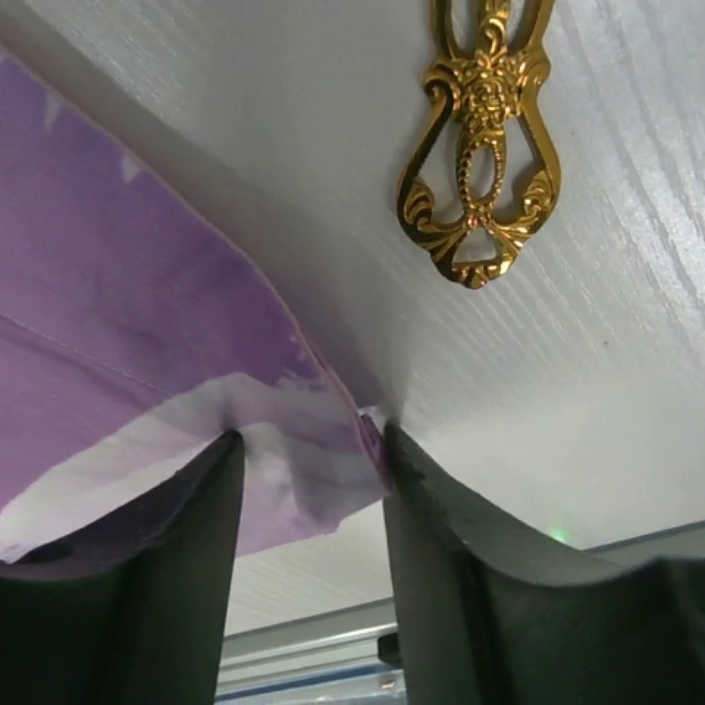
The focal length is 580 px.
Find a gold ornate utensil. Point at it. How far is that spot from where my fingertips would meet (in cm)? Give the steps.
Where the fingertips would meet: pixel (310, 435), depth ≈ 14.9 cm
Gold ornate utensil: pixel (486, 87), depth ≈ 7.6 cm
Forward = object depth - fingertip depth = 7.6 - 14.9 = -7.3 cm
Right of the fingertips ≈ 2.5 cm
Down from the fingertips ≈ -5.6 cm
Total distance = √(forward² + right² + down²) = √((-7.3)² + 2.5² + (-5.6)²) = 9.5 cm
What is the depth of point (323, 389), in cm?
12.0
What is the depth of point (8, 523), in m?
0.17
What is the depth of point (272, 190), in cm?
8.8
